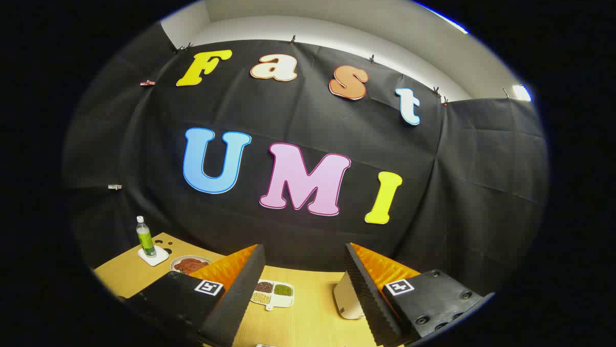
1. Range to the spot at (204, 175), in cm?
That's 67.4 cm.
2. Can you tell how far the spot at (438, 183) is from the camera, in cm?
It's roughly 84.6 cm from the lens.
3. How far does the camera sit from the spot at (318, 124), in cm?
Maybe 74.7 cm.
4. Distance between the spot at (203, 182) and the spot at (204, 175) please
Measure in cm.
About 3.9 cm.
